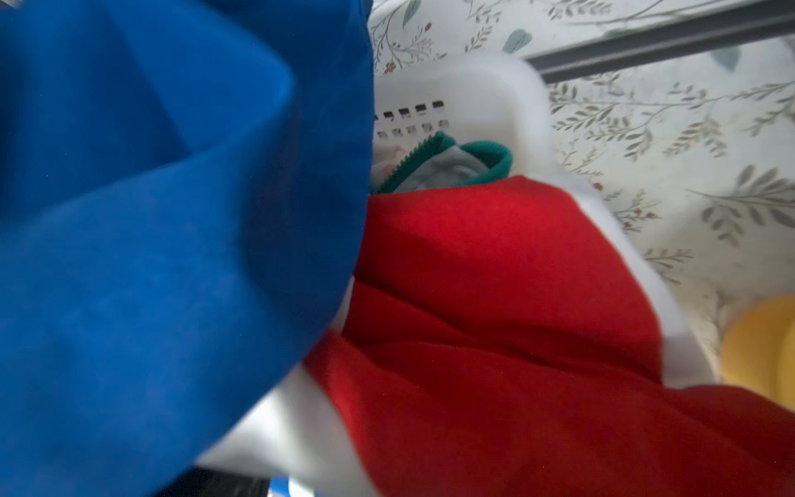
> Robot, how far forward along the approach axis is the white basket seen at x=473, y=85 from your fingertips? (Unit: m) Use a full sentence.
Along the gripper's pointing direction, the white basket seen at x=473, y=85 lies ahead of the fingertips by 0.096 meters.
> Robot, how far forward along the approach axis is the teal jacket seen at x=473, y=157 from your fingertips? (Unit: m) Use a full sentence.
Along the gripper's pointing direction, the teal jacket seen at x=473, y=157 lies ahead of the fingertips by 0.082 meters.
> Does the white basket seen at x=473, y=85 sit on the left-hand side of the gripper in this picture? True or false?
False
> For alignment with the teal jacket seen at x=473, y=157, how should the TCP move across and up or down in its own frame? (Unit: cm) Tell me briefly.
Shift 4.3 centimeters right and 6.1 centimeters up.
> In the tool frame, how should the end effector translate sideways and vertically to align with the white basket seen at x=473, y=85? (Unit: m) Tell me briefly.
It's 0.043 meters right and 0.092 meters up.
